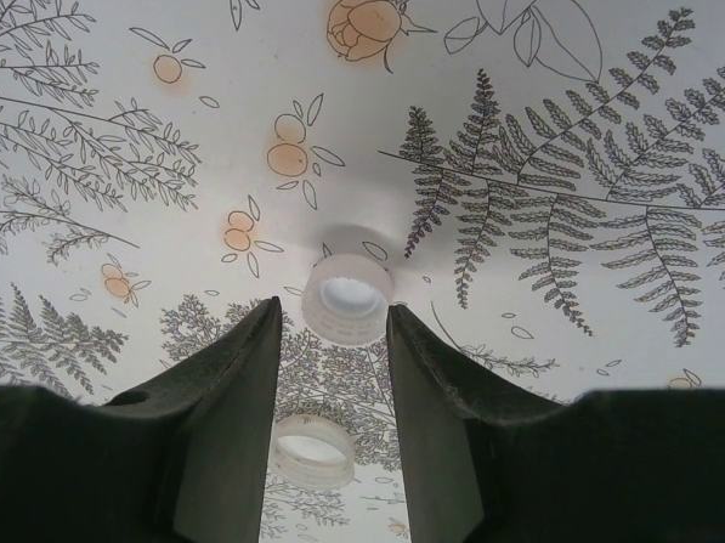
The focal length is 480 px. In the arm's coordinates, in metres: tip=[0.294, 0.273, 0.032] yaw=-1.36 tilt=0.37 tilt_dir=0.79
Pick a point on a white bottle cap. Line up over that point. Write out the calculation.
White bottle cap: at (347, 299)
Spot straight below the gripper: (343, 282)
Error right in the picture: about 0.002 m
Error up in the picture: about -0.006 m
Picture right, in the arm's axes = (cos(yaw), sin(yaw)) = (cos(-1.36), sin(-1.36)) = (0.209, -0.978)
Picture up, in the arm's axes = (-sin(yaw), cos(yaw)) = (0.978, 0.209)
Move = error right * picture right + error up * picture up = 0.002 * (0.209, -0.978) + (-0.006) * (0.978, 0.209) = (-0.005, -0.003) m
Goal = tip + move = (0.294, 0.273) + (-0.005, -0.003) = (0.289, 0.270) m
Length of the move = sqrt((-0.005)^2 + (-0.003)^2) = 0.006 m
Lined up to begin with (within 0.02 m)? 0.006 < 0.02, so yes
